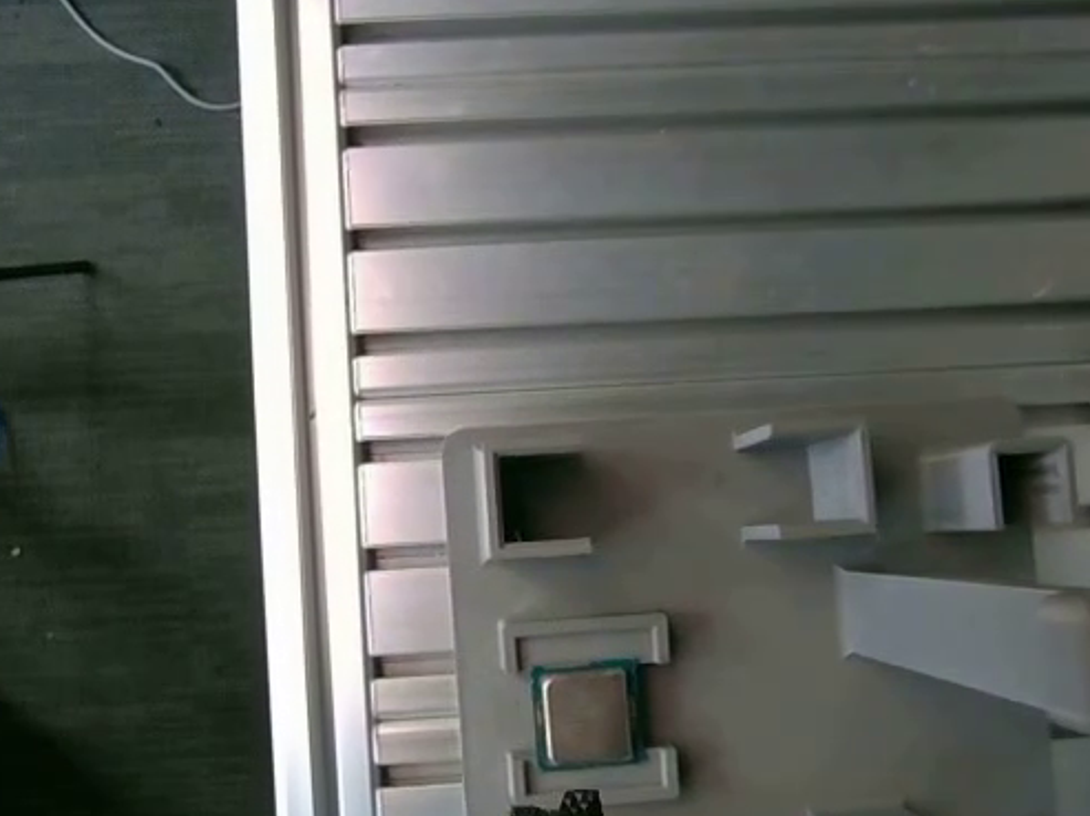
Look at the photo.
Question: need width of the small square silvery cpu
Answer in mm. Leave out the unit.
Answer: 36

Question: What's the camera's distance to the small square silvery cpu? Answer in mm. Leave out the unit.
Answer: 305

